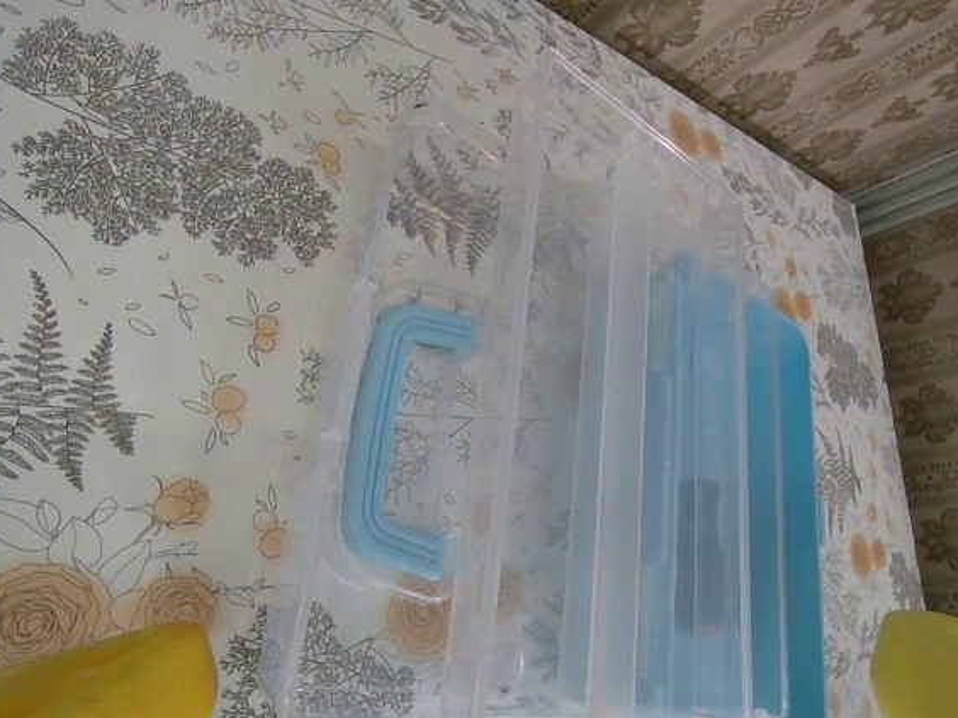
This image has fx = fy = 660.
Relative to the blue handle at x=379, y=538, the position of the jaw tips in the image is lower.
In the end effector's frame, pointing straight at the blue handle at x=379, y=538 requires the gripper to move down.
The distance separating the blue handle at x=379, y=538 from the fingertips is 21.6 cm.
